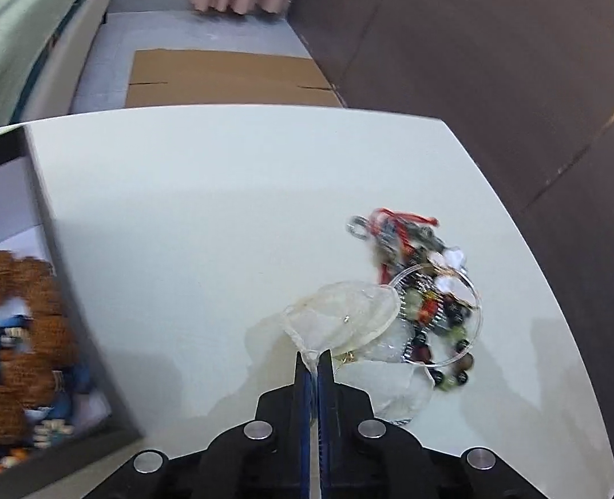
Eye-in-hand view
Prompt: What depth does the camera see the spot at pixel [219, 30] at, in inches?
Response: 48.5

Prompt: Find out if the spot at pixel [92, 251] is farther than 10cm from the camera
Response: yep

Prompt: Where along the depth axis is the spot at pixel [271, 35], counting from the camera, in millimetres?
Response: 1316

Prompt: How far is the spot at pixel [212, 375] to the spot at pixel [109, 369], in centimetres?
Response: 4.3

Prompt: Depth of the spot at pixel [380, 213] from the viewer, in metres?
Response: 0.210

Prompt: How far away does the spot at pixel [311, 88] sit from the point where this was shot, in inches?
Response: 44.3

